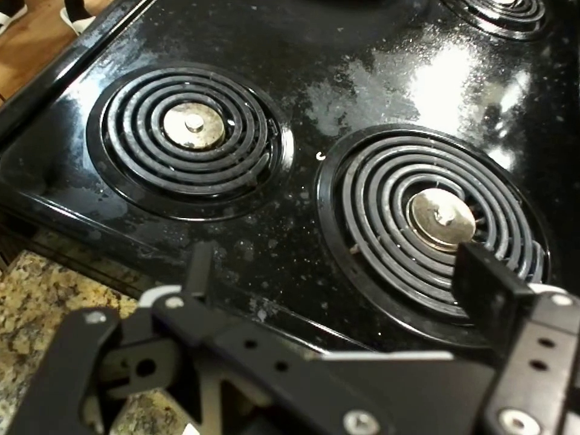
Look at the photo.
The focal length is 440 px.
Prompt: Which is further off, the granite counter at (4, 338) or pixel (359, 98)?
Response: pixel (359, 98)

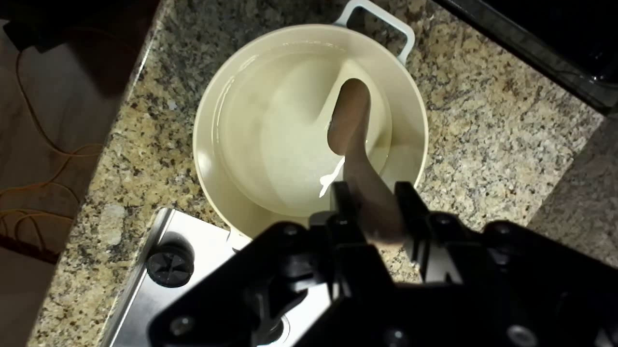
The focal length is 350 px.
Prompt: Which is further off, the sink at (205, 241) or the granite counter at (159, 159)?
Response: sink

